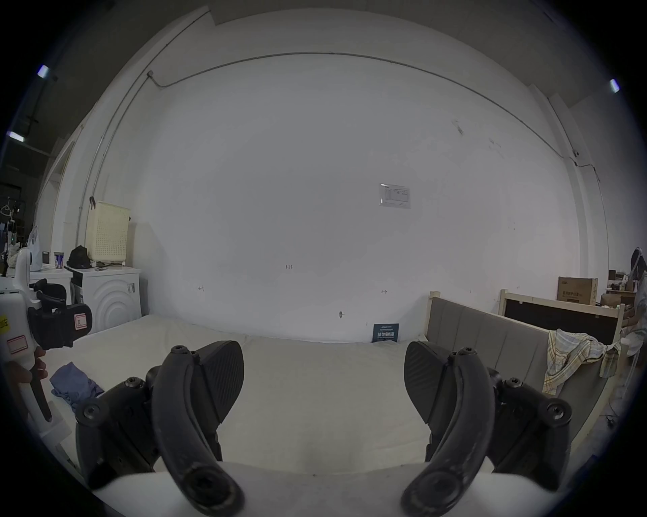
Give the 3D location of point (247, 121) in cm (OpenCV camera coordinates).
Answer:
(-60.7, -110.2, 120.2)

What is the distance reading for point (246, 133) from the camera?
120.1cm

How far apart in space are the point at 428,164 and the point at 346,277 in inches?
42.13

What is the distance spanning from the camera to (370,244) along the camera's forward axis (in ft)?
3.92

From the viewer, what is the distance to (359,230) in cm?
119.6

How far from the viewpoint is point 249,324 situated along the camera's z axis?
1.16 meters

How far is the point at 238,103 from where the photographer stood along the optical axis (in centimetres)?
120.4

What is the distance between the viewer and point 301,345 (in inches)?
40.98

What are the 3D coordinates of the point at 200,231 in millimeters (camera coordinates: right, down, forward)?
(-882, -200, 1186)

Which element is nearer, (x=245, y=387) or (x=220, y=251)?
(x=245, y=387)

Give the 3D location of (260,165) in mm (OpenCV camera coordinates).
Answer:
(-443, -655, 1198)

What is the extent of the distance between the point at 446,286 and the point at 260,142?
67.71 inches

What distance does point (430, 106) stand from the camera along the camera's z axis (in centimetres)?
122.4

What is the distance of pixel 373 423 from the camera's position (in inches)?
17.21

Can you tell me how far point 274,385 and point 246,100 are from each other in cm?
202.1

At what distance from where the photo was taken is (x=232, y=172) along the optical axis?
3.922 feet

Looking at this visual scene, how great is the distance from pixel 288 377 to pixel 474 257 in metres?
1.51

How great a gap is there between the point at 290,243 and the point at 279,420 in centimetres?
96.0

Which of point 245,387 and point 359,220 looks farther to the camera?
point 359,220

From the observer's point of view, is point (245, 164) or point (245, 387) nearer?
point (245, 387)

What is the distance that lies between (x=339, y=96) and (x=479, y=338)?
6.154 ft
